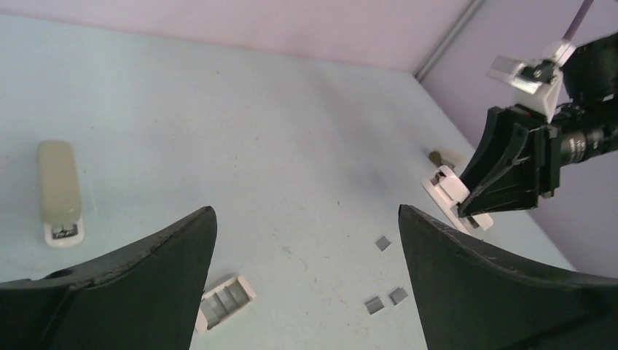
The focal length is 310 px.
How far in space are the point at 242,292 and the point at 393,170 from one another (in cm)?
36.9

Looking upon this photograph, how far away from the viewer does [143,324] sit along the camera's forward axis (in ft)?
0.276

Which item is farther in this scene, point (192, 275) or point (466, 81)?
point (466, 81)

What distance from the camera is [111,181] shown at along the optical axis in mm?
354

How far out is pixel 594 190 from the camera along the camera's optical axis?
64.4cm

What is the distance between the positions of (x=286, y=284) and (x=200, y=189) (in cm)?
15.9

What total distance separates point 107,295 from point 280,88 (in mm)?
567

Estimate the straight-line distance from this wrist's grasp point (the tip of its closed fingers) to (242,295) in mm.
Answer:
229

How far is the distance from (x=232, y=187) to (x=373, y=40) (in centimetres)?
55.6

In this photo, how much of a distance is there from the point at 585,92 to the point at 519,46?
48.9 cm

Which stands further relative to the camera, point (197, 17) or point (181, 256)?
point (197, 17)

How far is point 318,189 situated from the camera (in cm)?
48.0

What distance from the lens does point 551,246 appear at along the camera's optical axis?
65.3 centimetres

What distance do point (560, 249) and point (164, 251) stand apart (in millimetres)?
866

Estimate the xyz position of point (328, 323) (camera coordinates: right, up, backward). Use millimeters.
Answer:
(20, -168, -356)

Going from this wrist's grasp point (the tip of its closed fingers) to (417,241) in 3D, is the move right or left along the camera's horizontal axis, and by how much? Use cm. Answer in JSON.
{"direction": "right", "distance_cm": 4.4}

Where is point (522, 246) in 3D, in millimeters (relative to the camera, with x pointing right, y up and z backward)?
(417, -139, -612)

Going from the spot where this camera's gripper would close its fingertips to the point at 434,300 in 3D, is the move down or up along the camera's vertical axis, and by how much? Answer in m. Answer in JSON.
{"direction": "down", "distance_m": 0.026}

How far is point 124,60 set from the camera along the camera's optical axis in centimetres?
47.9

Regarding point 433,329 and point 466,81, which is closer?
point 433,329

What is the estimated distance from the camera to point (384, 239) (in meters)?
0.473

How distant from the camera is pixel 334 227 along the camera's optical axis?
1.462 feet

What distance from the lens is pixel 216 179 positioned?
0.414 metres

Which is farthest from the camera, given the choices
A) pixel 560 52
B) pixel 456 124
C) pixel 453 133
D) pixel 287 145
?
pixel 456 124

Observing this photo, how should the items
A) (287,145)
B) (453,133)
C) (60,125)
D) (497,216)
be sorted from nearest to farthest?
(60,125)
(287,145)
(497,216)
(453,133)

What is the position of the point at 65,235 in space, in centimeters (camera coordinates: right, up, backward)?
(-23.2, -5.6, -29.3)

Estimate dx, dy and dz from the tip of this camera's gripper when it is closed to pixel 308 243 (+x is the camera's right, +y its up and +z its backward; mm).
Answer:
(-1, -71, -263)
